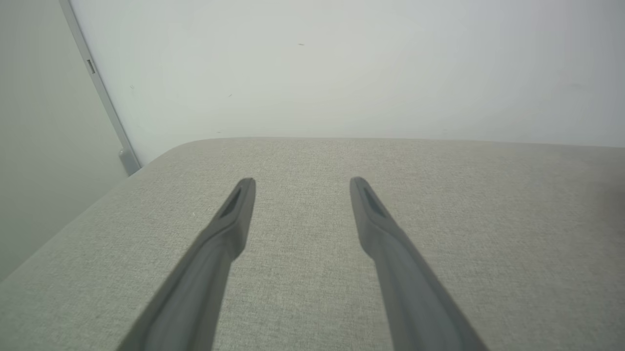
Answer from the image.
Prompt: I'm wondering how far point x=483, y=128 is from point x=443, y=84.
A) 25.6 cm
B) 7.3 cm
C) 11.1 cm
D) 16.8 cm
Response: D

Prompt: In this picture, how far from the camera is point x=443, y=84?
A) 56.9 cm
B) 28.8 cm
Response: A

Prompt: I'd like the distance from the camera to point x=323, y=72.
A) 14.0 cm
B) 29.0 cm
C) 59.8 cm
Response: C

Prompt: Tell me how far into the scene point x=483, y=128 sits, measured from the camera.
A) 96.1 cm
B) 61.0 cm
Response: B

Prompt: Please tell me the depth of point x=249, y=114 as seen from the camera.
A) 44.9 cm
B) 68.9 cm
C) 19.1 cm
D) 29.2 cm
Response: B

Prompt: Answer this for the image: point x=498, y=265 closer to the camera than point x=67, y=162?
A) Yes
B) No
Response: A

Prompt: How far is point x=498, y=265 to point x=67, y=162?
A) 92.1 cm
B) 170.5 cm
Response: A

